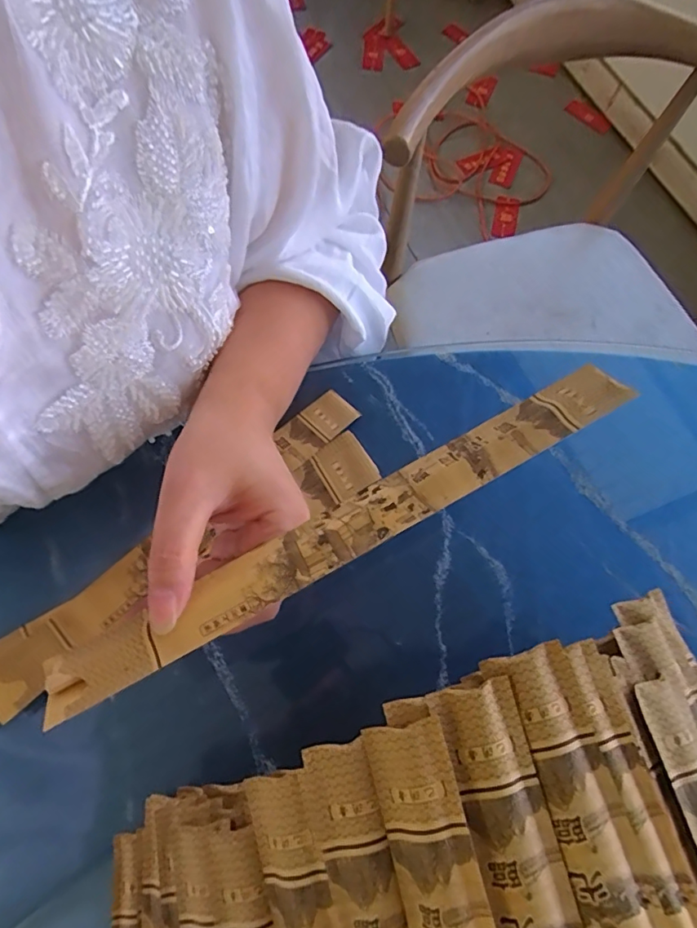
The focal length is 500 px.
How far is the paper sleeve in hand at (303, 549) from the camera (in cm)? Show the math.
Edges: (48, 695), (614, 377)
True size ≈ 26.3 cm
Size in pixels = √((614 − 48)² + (695 − 377)²) = 649 px
Depth = focal length × true size ÷ size in pixels = 500 × 26.3 ÷ 649 = 20.3 cm
